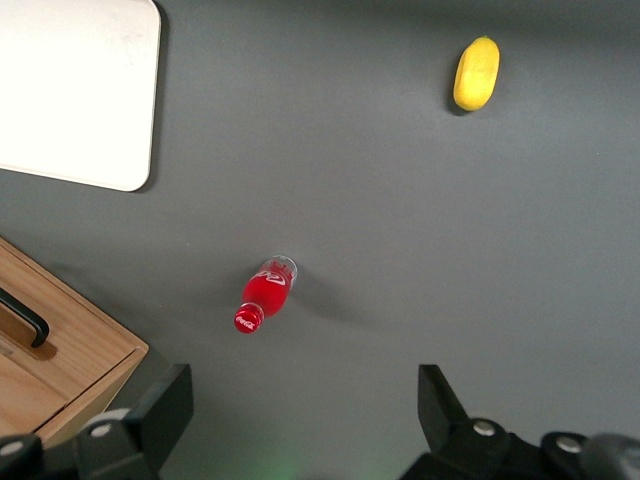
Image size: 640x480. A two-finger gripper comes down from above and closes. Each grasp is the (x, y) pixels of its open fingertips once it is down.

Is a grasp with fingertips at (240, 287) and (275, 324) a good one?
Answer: Yes

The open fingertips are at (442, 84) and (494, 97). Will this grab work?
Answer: Yes

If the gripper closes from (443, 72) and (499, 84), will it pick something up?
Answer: Yes

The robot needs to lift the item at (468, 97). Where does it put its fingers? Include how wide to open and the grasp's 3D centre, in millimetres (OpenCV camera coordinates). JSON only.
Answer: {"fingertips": [[463, 42], [482, 110]], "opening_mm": 90, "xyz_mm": [197, -217, 507]}

